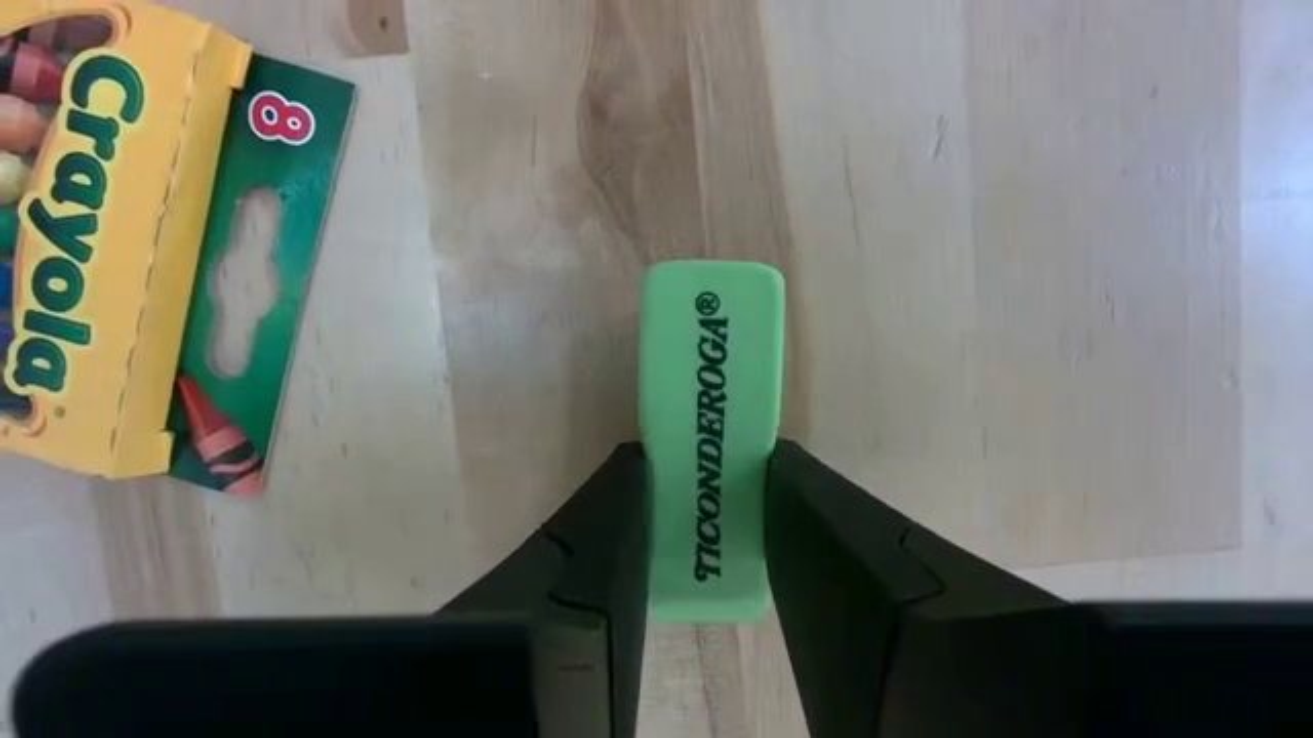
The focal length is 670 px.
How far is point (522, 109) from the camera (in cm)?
10.6
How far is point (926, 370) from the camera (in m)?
0.111
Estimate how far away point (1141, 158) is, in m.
0.108
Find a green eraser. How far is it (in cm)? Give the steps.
Pixel: (710, 429)
Endpoints: (712, 261), (712, 622)
Size in the image = 622 − 261 = 361 px
True size ≈ 5.5 cm
Depth = focal length × true size ÷ size in the image = 670 × 5.5 ÷ 361 = 10.2 cm
